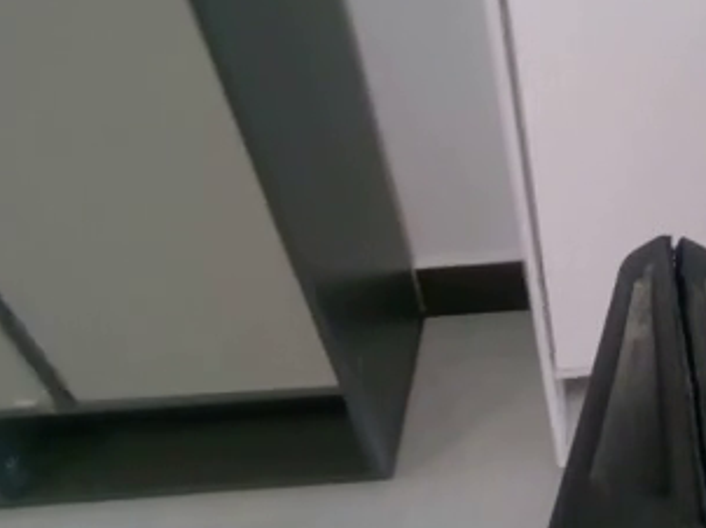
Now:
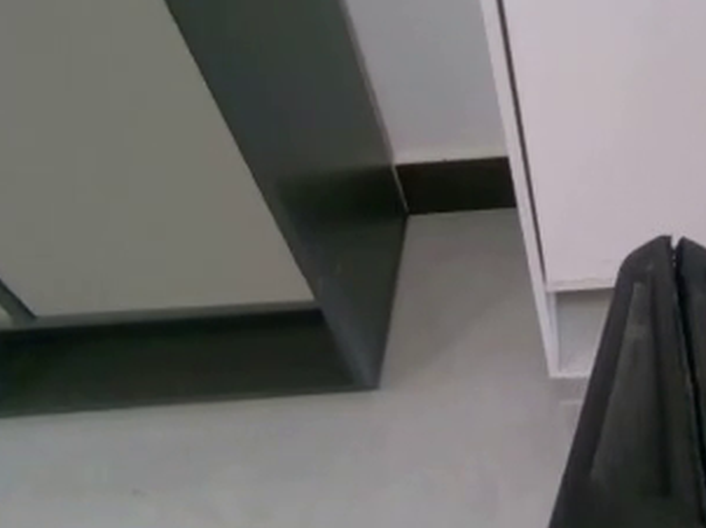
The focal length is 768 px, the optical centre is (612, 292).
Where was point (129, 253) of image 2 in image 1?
[171, 340]
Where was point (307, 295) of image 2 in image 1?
[331, 380]
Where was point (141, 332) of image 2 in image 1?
[168, 423]
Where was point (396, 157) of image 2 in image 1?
[416, 262]
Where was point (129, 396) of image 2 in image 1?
[153, 484]
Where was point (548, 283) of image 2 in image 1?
[557, 370]
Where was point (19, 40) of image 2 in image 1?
[102, 147]
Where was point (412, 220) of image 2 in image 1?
[428, 322]
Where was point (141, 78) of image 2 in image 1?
[202, 179]
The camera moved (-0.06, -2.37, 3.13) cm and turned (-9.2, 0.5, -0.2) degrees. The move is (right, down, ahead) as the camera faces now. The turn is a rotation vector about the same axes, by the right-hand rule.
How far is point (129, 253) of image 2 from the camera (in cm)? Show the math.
In image 1: (171, 340)
Lens distortion: small
Corrected for the turn = (171, 340) rotated by (9.2, -0.5, 0.2) degrees = (161, 215)
Parallax in y = 215 − 253 = -38 px
Pixels from centre = 215 − 292 = -77 px
Depth = (focal length × move down − pixels from centre × move ahead) ÷ parallax = (768 × (-2.37) − (-77) × 3.13) ÷ (-38) = (-1820.16 − (-241.01)) ÷ (-38) = -1579.15 ÷ (-38) = 41.6 cm
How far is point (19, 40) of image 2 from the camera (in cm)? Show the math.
In image 1: (102, 147)
Lens distortion: too large to triangulate
Depth by eye ≈ 32.3 cm
